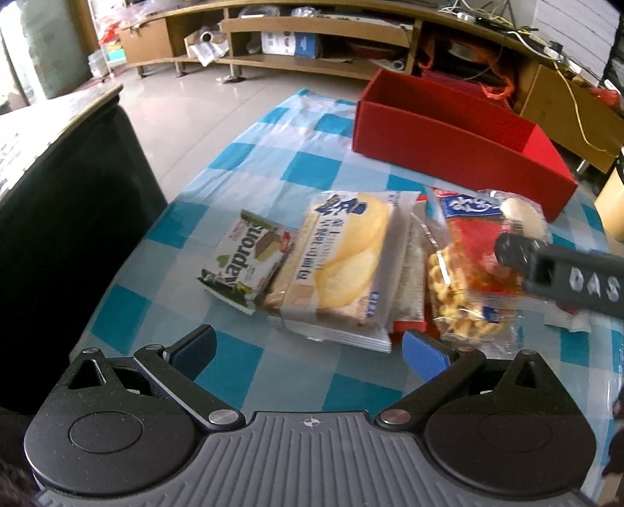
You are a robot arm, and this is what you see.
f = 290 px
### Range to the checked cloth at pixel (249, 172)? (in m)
0.310 m

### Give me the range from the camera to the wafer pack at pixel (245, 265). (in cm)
22.6 cm

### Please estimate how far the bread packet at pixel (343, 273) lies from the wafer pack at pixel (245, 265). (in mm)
78 mm

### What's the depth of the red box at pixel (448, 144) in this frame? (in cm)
27.3 cm

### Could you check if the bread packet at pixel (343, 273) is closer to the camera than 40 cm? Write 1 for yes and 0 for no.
1

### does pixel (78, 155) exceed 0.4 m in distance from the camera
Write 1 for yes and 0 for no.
0

